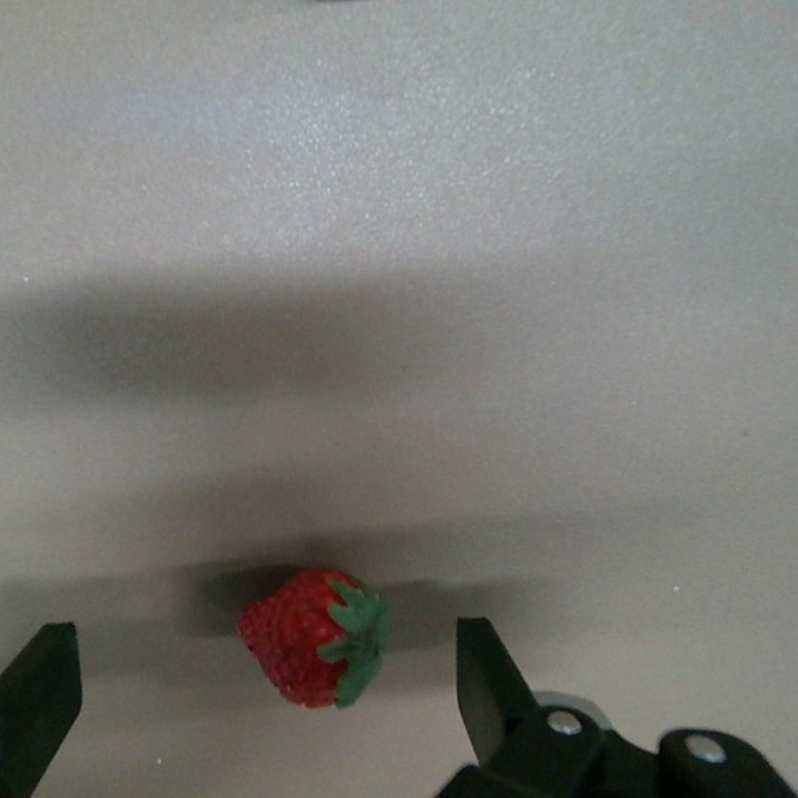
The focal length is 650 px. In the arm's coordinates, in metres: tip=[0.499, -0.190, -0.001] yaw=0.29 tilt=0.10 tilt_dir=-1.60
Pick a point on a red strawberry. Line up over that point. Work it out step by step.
Red strawberry: at (316, 635)
Going straight down, the gripper lands at: (269, 635)
Error right in the image ≈ 0.012 m
Error up in the image ≈ 0.010 m
Image right, in the arm's axes = (cos(yaw), sin(yaw)) = (cos(0.29), sin(0.29)) = (0.958, 0.286)
Image up, in the arm's axes = (-sin(yaw), cos(yaw)) = (-0.286, 0.958)
Move = error right × image right + error up × image up = 0.012 × (0.958, 0.286) + 0.010 × (-0.286, 0.958) = (0.009, 0.013) m
Target = tip + move = (0.499, -0.190) + (0.009, 0.013) = (0.508, -0.177) m
Distance to move = √(0.009² + 0.013²) = 0.016 m
Lined up already (within 0.02 m)? 0.016 < 0.02, so yes
